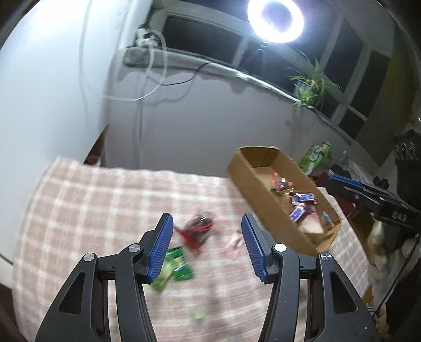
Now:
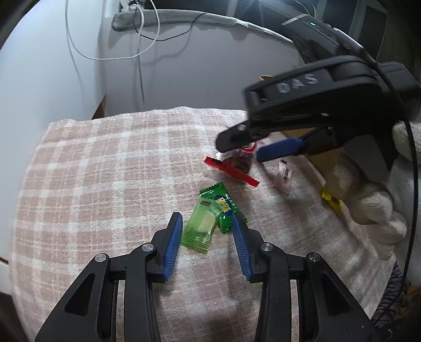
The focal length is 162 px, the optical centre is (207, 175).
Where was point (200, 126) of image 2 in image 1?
[176, 194]
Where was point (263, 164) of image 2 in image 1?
[219, 233]
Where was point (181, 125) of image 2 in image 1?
[161, 192]
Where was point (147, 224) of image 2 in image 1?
hidden
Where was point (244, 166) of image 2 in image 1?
[198, 238]
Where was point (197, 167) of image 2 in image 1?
hidden
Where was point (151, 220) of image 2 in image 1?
hidden
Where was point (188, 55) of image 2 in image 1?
[187, 103]
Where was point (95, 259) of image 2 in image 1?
on the gripper
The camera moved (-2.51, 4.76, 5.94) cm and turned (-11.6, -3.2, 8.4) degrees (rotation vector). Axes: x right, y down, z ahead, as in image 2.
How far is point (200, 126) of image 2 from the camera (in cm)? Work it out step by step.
Match in image 1: (176, 194)
Lens distortion: small
Corrected for the turn = (176, 194) rotated by (11.6, 3.2, -8.4) degrees = (186, 165)
Shift in y = 165 − 126 = 39 px
Pixels from centre = 165 − 175 = -10 px
Depth = (focal length × move down − pixels from centre × move ahead) ÷ shift = (162 × 4.76 − (-10) × 5.94) ÷ 39 = (771.12 − (-59.4)) ÷ 39 = 830.52 ÷ 39 = 21.3 cm
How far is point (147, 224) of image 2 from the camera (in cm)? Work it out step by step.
Match in image 1: hidden, so can't triangulate
Estimated depth ≈ 11.9 cm
